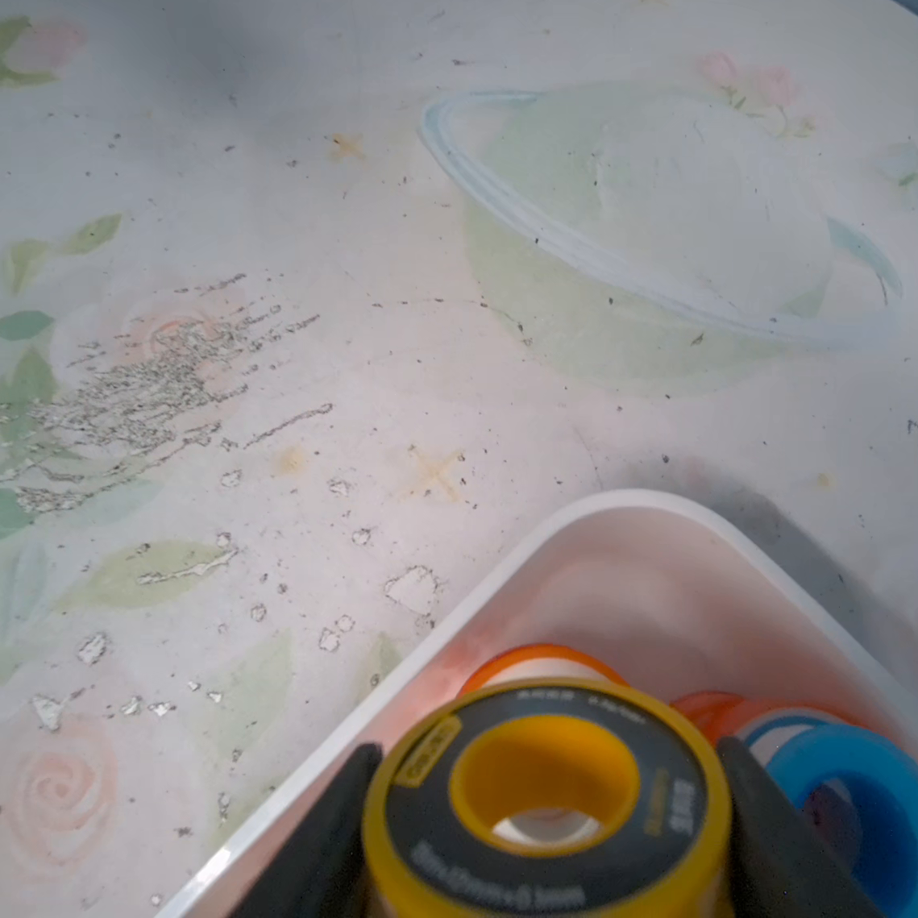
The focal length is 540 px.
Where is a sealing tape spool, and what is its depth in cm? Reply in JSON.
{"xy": [578, 745], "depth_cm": 8.2}
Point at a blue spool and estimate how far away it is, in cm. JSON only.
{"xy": [820, 762], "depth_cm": 15.0}
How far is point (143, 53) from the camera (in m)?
0.33
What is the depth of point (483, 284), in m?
0.29
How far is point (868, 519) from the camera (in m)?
0.25
